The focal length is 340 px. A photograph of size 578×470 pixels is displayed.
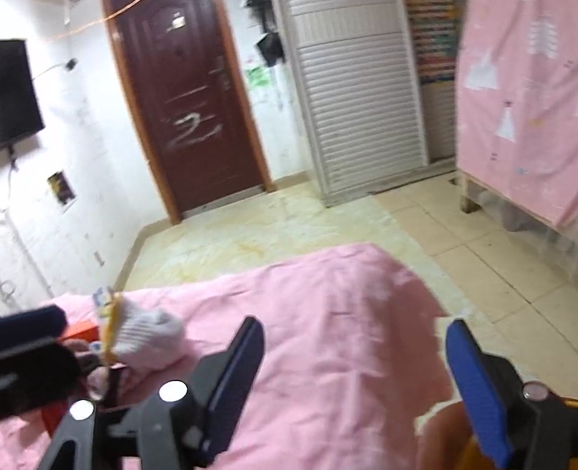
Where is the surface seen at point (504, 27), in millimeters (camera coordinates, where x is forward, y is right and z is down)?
(999, 842, -890)

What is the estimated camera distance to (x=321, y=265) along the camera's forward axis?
340 millimetres

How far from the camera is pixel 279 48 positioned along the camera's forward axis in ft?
5.64

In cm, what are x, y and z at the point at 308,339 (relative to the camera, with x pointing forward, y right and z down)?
(24.8, 1.3, 7.9)

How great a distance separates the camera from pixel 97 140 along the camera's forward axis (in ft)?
7.34

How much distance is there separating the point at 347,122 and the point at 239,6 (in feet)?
4.02

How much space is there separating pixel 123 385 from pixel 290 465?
17.4cm

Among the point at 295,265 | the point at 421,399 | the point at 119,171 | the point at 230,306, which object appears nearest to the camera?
the point at 421,399

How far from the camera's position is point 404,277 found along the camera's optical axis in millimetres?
347

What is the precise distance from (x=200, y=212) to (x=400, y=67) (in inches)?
74.22

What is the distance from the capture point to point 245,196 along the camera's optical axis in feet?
9.02

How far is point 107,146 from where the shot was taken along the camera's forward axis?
2.35 metres

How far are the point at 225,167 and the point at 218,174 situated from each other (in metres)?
0.08

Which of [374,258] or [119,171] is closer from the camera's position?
[374,258]

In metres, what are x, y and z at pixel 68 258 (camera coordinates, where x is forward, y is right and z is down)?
(1.564, -1.225, 0.113)

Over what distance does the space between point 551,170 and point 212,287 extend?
1.24 metres

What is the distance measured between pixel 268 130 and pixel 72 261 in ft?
5.49

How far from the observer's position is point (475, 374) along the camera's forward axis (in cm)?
7.8

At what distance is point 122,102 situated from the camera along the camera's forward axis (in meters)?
2.24

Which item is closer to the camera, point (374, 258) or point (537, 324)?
point (374, 258)

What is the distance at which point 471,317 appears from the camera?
108.9 centimetres

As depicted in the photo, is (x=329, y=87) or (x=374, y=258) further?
(x=329, y=87)

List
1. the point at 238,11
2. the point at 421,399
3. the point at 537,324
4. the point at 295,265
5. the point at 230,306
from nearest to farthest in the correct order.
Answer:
the point at 421,399
the point at 230,306
the point at 295,265
the point at 537,324
the point at 238,11
